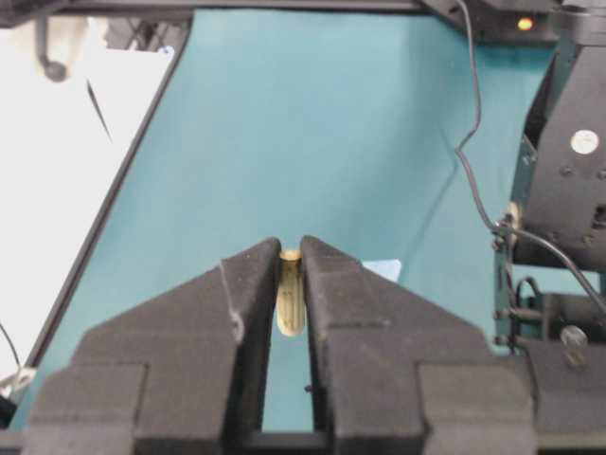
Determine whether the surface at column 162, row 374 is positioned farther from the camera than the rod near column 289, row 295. no
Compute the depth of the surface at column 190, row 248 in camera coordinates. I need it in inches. It's about 17.8 in away.
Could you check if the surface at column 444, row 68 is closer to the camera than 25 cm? no
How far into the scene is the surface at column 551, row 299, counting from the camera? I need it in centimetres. 25.6 cm from the camera.
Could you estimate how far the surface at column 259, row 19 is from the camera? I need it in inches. I'd say 23.8 in.
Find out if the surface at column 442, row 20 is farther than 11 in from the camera yes
